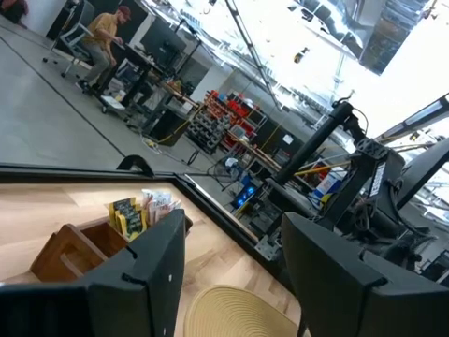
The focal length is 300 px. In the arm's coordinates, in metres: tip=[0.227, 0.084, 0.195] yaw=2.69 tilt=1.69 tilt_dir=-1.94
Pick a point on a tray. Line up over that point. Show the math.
Tray: pixel (81, 248)
Going straight down, the gripper lands: below the image
Error right in the image ≈ -0.053 m
Error up in the image ≈ 0.183 m
Image right, in the arm's axes = (cos(yaw), sin(yaw)) = (cos(2.69), sin(2.69)) = (-0.900, 0.436)
Image up, in the arm's axes = (-sin(yaw), cos(yaw)) = (-0.436, -0.900)
Move = error right * image right + error up * image up = -0.053 * (-0.900, 0.436) + 0.183 * (-0.436, -0.900) = (-0.032, -0.188) m
New position = tip + move = (0.227, 0.084) + (-0.032, -0.188) = (0.195, -0.104) m
Distance to move = sqrt((-0.032)^2 + (-0.188)^2) = 0.191 m
Lined up already (within 0.02 m)? 0.191 >= 0.02, so no
